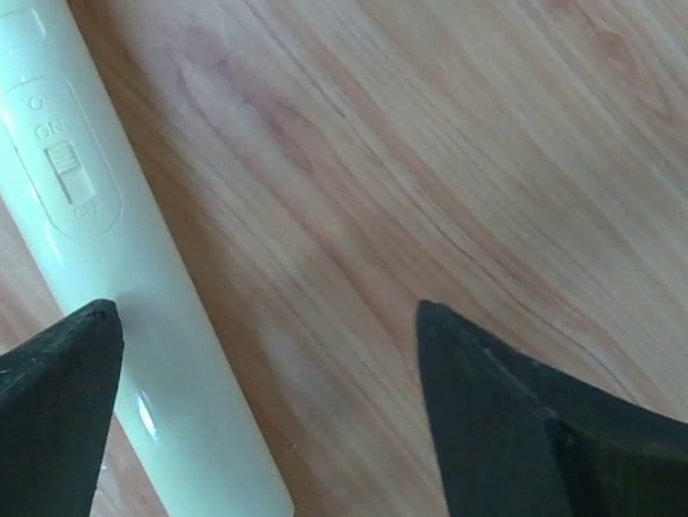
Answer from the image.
**Given the spot at (664, 358) and the spot at (594, 415), return the one farther from the camera.**
the spot at (664, 358)

**How far off is the spot at (649, 405) from the spot at (646, 348)?**
about 1.6 centimeters

**Which is nearest the camera out of the spot at (183, 364) and the spot at (374, 446)?**
the spot at (183, 364)

**I'd like the distance from the camera to the spot at (442, 186).**
about 17.5 centimeters

**Measure the spot at (374, 446) to the spot at (664, 358), straight line.**
about 8.1 centimeters

**How far off is the spot at (646, 348) from whoever took this picture?**
about 18.2 centimeters

**The spot at (649, 405) — depth?**
about 18.5 centimeters

